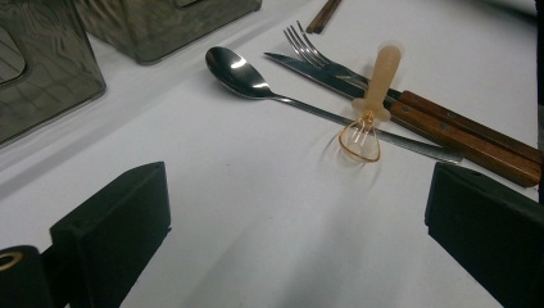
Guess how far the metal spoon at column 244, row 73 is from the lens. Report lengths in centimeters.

19.4 cm

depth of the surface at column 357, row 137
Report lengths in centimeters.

18.5 cm

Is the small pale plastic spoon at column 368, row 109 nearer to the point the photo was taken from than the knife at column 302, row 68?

yes

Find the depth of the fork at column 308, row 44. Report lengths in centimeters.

24.2 cm

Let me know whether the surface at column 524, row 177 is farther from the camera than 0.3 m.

no

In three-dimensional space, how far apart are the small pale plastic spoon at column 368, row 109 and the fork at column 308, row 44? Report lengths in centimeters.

9.2 cm

